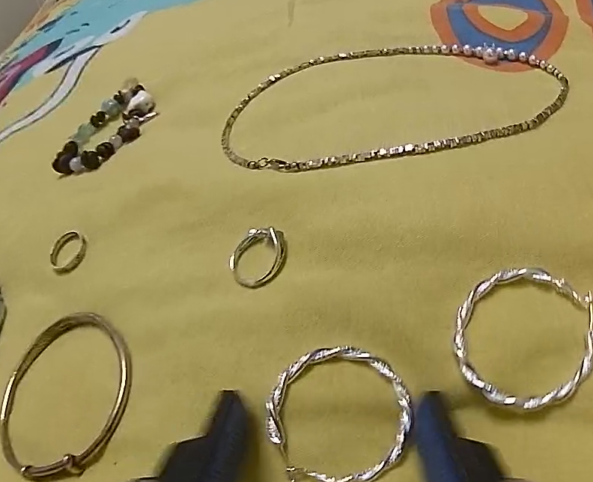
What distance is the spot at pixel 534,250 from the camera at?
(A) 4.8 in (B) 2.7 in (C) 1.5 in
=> (A)
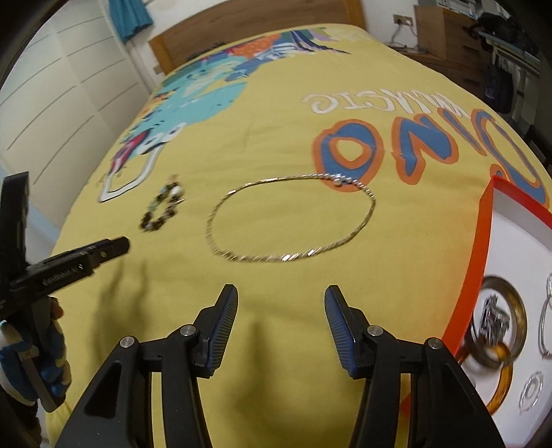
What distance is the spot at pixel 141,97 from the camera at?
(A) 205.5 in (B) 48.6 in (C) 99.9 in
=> (B)
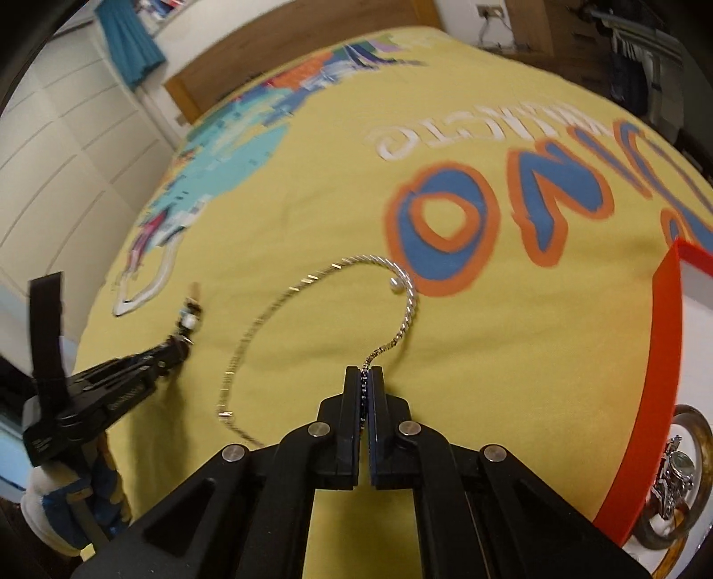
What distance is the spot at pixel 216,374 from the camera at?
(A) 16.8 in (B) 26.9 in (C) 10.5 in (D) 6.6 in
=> (D)
